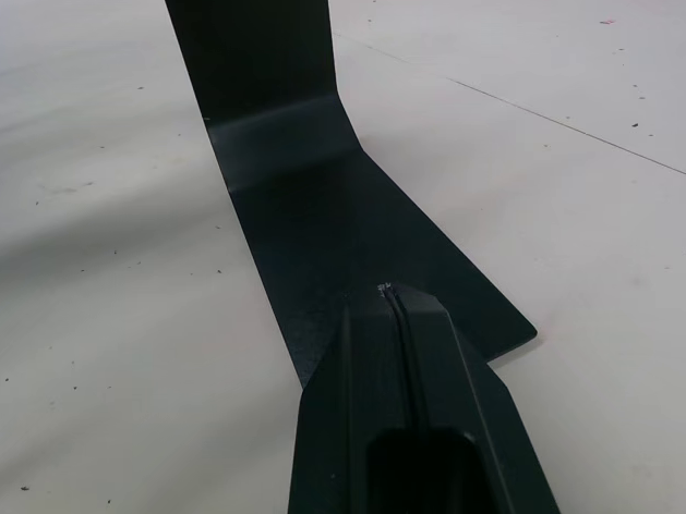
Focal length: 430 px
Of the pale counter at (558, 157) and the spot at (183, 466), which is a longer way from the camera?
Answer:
the pale counter at (558, 157)
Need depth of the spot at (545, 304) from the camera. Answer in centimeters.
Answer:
approx. 11.4 centimeters
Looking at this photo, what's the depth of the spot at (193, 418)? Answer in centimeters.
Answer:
approx. 9.7 centimeters
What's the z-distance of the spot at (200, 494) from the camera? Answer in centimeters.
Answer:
approx. 8.5 centimeters
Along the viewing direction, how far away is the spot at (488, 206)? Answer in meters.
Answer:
approx. 0.146 meters
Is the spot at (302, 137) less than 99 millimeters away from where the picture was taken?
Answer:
no
